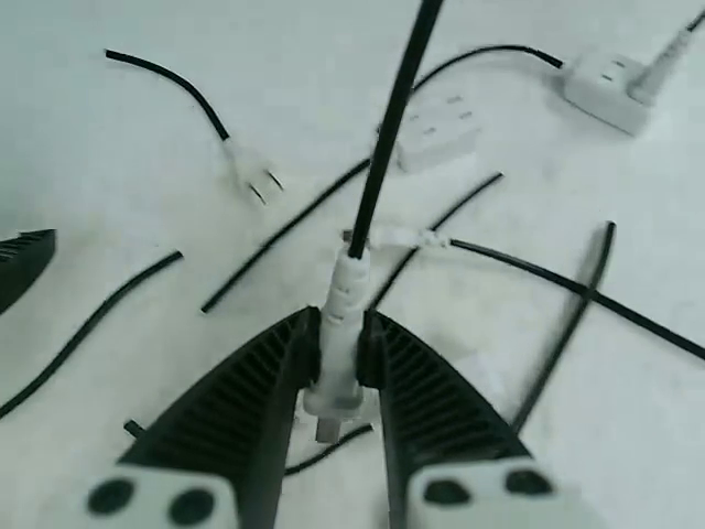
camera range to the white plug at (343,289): 12.9 cm
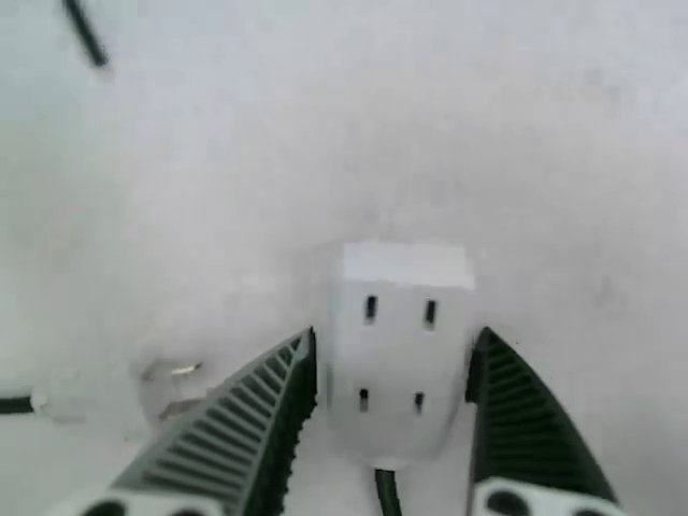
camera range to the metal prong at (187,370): 13.3 cm
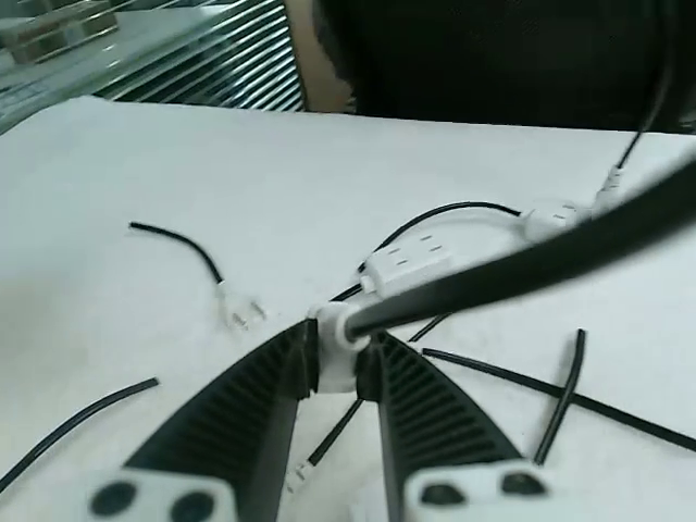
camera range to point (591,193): 35.5 cm
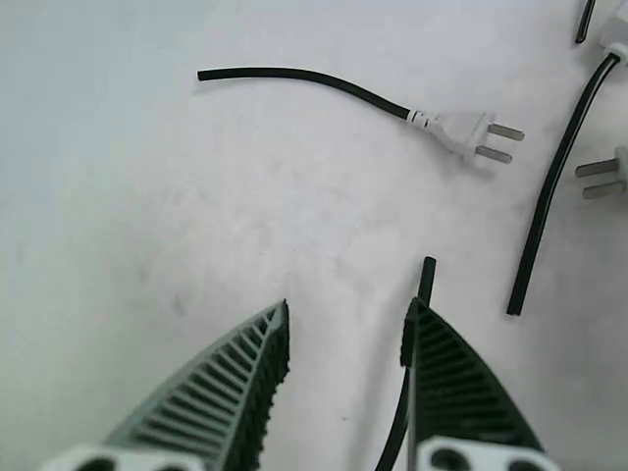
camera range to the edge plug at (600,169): 19.0 cm
